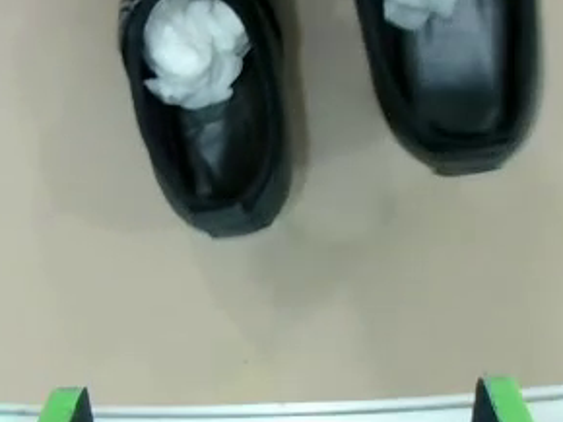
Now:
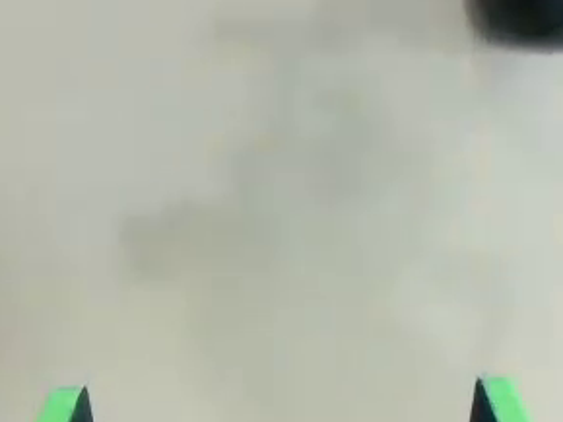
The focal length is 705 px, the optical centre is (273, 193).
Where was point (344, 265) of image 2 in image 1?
out of view
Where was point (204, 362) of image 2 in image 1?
out of view
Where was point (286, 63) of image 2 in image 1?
out of view
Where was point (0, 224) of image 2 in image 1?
out of view
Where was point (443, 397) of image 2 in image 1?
out of view
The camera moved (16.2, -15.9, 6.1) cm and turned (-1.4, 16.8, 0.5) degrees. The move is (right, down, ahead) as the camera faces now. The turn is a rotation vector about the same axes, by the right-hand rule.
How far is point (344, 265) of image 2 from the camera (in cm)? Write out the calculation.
Match in image 1: out of view, so can't triangulate
Estimated depth ≈ 37.8 cm
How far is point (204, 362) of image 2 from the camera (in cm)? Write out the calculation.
Match in image 1: out of view, so can't triangulate
Estimated depth ≈ 36.9 cm
